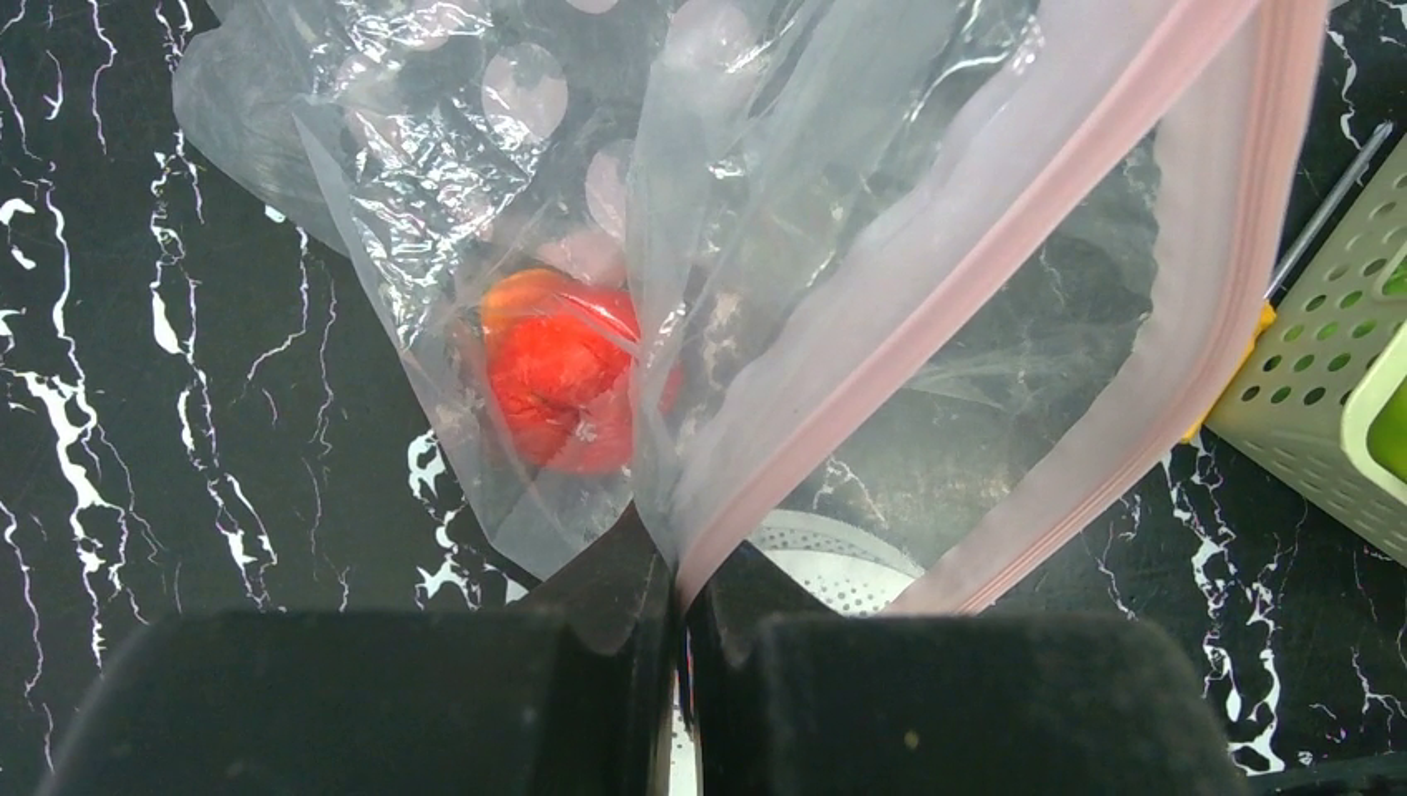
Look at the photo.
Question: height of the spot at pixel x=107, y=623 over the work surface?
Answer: around 0.0 cm

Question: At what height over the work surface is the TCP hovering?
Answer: around 16.0 cm

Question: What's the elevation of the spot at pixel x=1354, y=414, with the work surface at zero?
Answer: around 8.4 cm

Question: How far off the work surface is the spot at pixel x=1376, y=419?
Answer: around 7.7 cm

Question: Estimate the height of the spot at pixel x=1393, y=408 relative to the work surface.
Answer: around 8.1 cm

